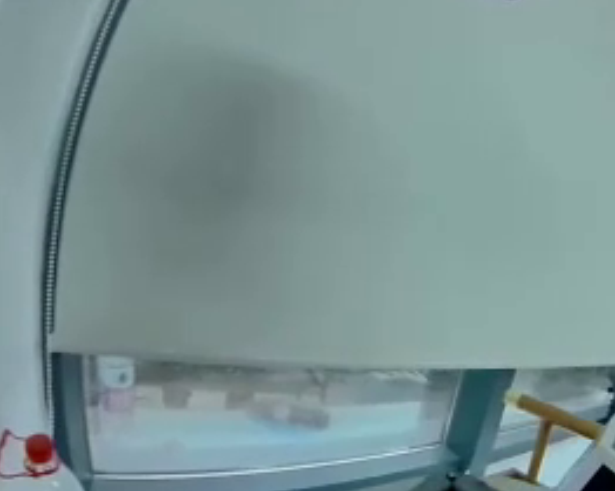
**The pale roller blind located at (376, 130) and the surface at (268, 330): distance?
A. 568 mm
B. 216 mm
C. 133 mm
D. 350 mm**
D

**Judging from the image, how far is the surface at (285, 344) from the surface at (343, 238)?
A. 76 mm
B. 119 mm
C. 49 mm
D. 185 mm**
D

**how far is the surface at (334, 163) from the surface at (294, 158) in real life
A. 251 mm
B. 61 mm
C. 513 mm
D. 123 mm**
B

**Any idea how far the surface at (386, 34) is from the surface at (433, 264)?
A. 405 mm
B. 92 mm
C. 192 mm**
A

**Camera-to-pale roller blind located at (376, 130) range?
A. 289 mm
B. 1099 mm
C. 564 mm
D. 148 mm**
C

**the depth at the surface at (386, 34)?
A. 899 mm
B. 1459 mm
C. 554 mm
D. 342 mm**
C

